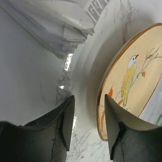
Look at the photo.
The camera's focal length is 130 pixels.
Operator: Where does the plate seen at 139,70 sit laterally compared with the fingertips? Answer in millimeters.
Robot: 81 millimeters right.
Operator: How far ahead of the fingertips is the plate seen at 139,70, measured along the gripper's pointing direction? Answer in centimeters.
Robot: 6.8 centimeters.
